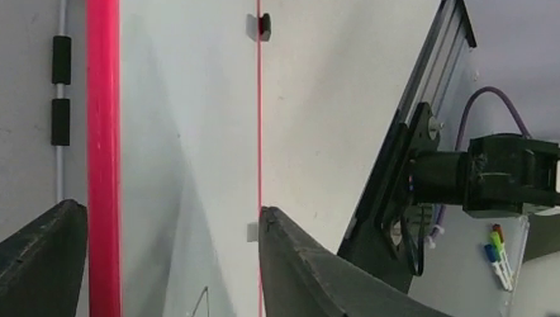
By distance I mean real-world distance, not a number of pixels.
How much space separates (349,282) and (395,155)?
0.565 metres

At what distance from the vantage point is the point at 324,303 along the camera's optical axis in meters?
0.083

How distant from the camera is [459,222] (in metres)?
0.850

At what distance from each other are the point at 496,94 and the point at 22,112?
0.822m

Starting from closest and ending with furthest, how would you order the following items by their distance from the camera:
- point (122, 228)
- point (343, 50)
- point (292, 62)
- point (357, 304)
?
point (357, 304) → point (122, 228) → point (292, 62) → point (343, 50)

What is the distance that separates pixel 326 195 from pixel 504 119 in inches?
21.65

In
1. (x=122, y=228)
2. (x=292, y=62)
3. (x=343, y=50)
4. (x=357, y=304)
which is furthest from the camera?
(x=343, y=50)

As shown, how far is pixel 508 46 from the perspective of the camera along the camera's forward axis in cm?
87.3

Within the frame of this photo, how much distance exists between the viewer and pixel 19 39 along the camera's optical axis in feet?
0.888

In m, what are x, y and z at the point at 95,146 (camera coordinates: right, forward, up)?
(-0.037, 0.105, 0.002)

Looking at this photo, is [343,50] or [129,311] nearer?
[129,311]

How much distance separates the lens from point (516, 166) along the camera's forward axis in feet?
1.941

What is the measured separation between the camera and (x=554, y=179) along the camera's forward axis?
0.587 metres

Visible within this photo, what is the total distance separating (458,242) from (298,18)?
49.6 centimetres

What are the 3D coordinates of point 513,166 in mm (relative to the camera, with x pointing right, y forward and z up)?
(229, 592, -8)

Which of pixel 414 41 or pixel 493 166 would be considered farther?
pixel 414 41

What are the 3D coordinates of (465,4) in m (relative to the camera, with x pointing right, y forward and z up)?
(0.263, 0.845, 0.224)

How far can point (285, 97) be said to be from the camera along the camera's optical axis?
1.564 feet

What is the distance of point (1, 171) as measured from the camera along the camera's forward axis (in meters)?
0.263

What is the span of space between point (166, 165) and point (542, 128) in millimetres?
941

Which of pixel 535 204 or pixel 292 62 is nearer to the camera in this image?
pixel 292 62

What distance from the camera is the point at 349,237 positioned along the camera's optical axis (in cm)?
57.8

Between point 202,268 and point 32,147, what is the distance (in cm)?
15.3
